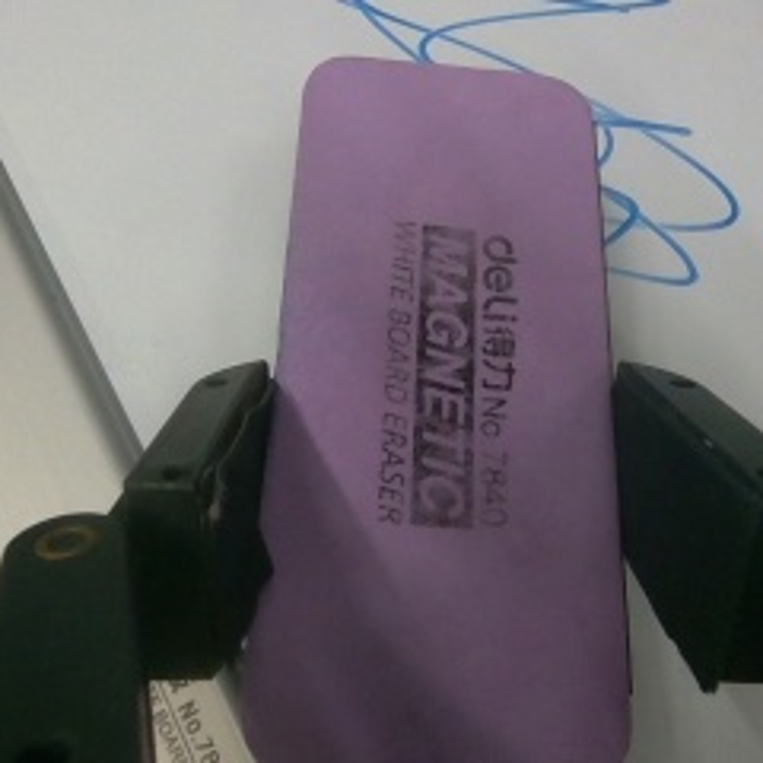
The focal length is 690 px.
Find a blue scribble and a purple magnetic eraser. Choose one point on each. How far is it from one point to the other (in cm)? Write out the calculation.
Blue scribble: pixel (411, 36), depth: about 16.2 cm
Purple magnetic eraser: pixel (433, 646), depth: about 8.3 cm
Difference across the image: about 11.3 cm
Depth difference = 16.2 - 8.3 = 7.9 cm
Total distance = sqrt(difference across the image^2 + depth difference^2) = sqrt(11.3^2 + 7.9^2) = 13.8 cm
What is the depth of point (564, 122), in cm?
11.1
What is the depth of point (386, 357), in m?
0.094
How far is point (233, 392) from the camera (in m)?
0.090
